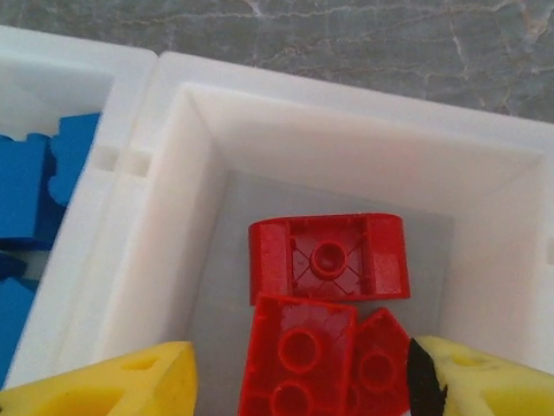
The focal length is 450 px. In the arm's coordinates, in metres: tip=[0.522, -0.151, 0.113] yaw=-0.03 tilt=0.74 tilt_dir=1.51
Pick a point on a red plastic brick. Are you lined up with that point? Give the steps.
Red plastic brick: at (300, 349)
Going straight down, the gripper lands at: (295, 352)
Error right in the picture ≈ 0.002 m
Error up in the picture ≈ 0.001 m
Picture right, in the arm's axes = (cos(yaw), sin(yaw)) = (cos(-0.03), sin(-0.03)) = (1.000, -0.030)
Picture up, in the arm's axes = (-sin(yaw), cos(yaw)) = (0.030, 1.000)
Move = error right · picture right + error up · picture up = 0.002 · (1.000, -0.030) + 0.001 · (0.030, 1.000) = (0.002, 0.001) m
Target = tip + move = (0.522, -0.151) + (0.002, 0.001) = (0.524, -0.150) m
Length of the move = √(0.002² + 0.001²) = 0.002 m
Lined up (within 0.02 m)? 0.002 < 0.02, so yes
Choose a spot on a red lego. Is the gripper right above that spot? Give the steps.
Red lego: at (377, 403)
Going straight down, the gripper lands at: (295, 352)
Error right in the picture ≈ 0.025 m
Error up in the picture ≈ -0.015 m
Picture right, in the arm's axes = (cos(yaw), sin(yaw)) = (cos(-0.03), sin(-0.03)) = (1.000, -0.030)
Picture up, in the arm's axes = (-sin(yaw), cos(yaw)) = (0.030, 1.000)
Move = error right · picture right + error up · picture up = 0.025 · (1.000, -0.030) + (-0.015) · (0.030, 1.000) = (0.025, -0.016) m
Target = tip + move = (0.522, -0.151) + (0.025, -0.016) = (0.547, -0.167) m
Length of the move = √(0.025² + (-0.016)²) = 0.030 m
Lined up (within 0.02 m)? 0.030 ≥ 0.02, so no
